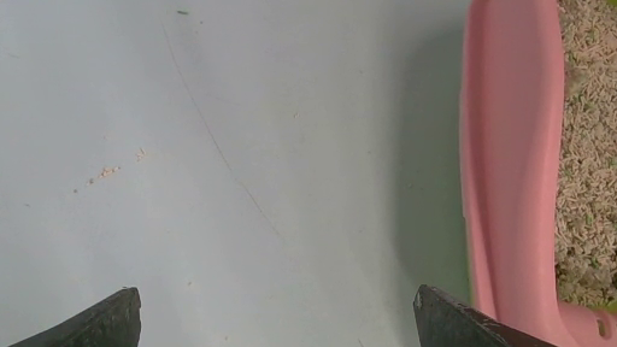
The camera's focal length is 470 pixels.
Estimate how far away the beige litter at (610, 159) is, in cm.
40.5
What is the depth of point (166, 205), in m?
0.41
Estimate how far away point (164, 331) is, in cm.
37.6
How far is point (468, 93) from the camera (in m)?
0.34
